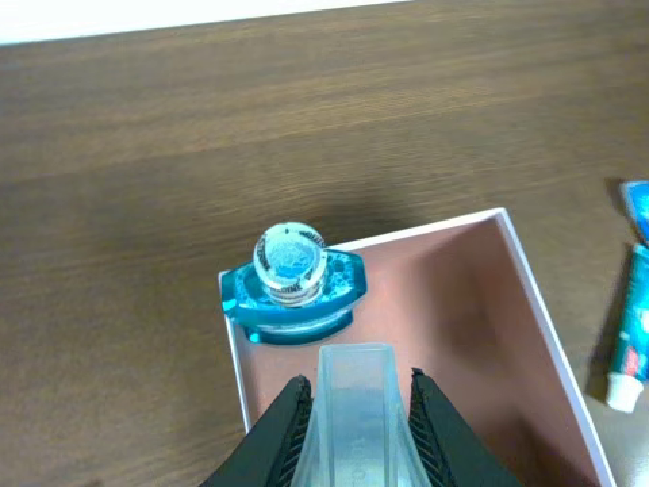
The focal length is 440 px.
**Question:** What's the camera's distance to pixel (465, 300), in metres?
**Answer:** 0.363 metres

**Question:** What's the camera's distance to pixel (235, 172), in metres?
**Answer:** 0.405 metres

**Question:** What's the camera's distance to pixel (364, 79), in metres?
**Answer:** 0.445 metres

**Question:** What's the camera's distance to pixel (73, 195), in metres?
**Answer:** 0.395 metres

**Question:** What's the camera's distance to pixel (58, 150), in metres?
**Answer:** 0.410 metres

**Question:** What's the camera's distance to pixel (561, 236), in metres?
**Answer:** 0.387 metres

